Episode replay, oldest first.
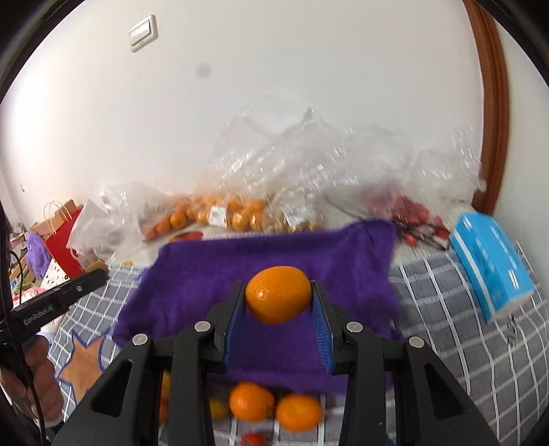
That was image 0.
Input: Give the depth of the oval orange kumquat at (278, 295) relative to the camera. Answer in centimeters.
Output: 10.0 centimetres
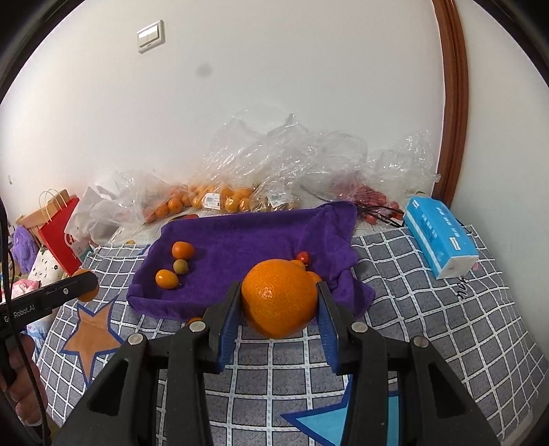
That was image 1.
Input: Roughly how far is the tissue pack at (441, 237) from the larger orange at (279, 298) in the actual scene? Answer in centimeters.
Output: 30.3 centimetres
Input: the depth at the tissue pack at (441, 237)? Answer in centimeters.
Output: 25.8 centimetres
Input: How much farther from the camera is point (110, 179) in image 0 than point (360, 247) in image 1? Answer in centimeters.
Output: 17.9 centimetres
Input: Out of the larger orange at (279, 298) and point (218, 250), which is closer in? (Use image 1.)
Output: the larger orange at (279, 298)
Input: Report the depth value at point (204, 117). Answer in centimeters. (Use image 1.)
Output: 45.7 centimetres
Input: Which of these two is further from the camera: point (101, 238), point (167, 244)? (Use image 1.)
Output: point (101, 238)
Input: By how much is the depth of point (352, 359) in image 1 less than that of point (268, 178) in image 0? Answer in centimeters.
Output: 32.4 centimetres
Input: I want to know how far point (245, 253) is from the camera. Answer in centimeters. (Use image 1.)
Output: 36.6 centimetres
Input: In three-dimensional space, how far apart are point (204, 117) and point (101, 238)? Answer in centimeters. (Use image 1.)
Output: 51.2 centimetres
